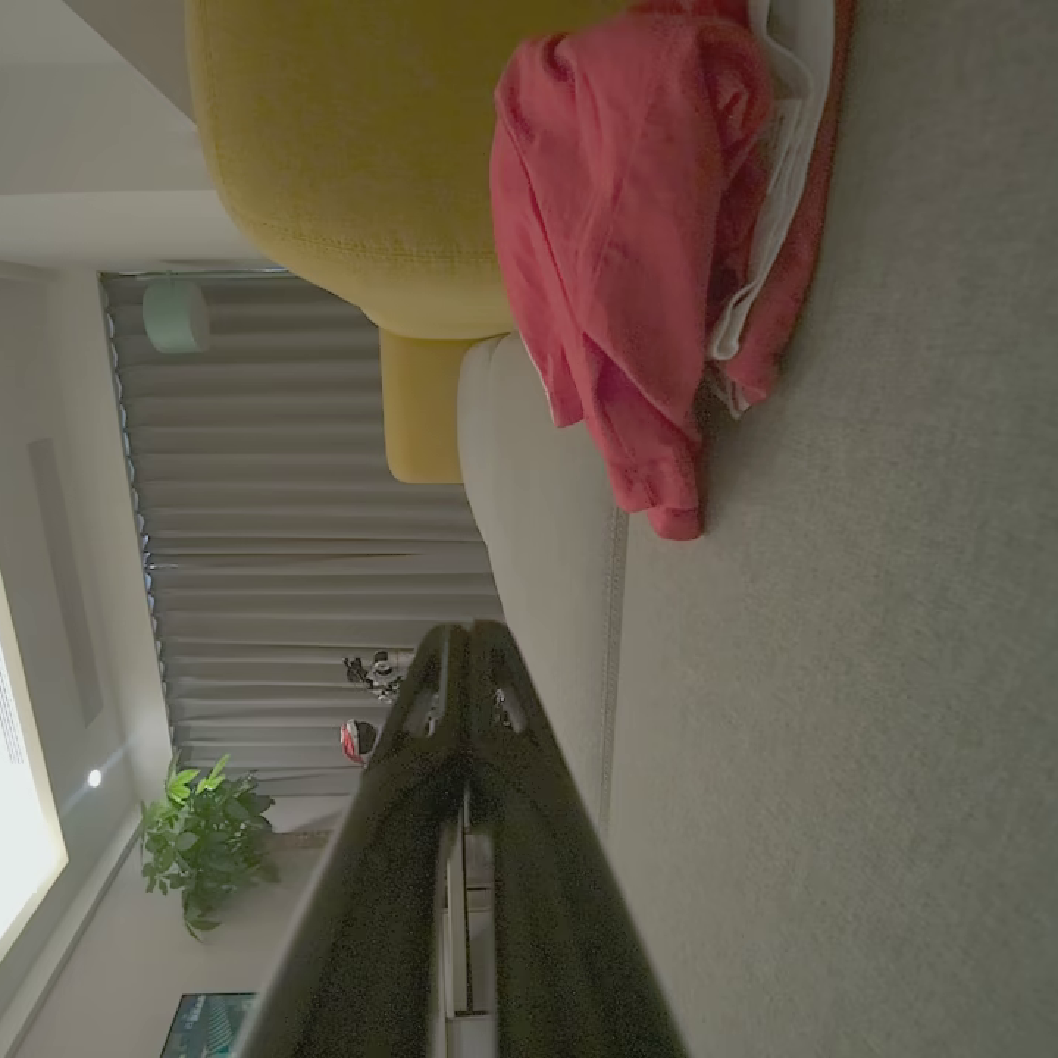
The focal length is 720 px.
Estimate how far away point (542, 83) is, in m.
0.23
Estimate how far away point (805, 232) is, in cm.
20.8
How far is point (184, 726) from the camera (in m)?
4.27
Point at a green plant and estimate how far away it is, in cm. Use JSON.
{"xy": [202, 825], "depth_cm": 347.8}
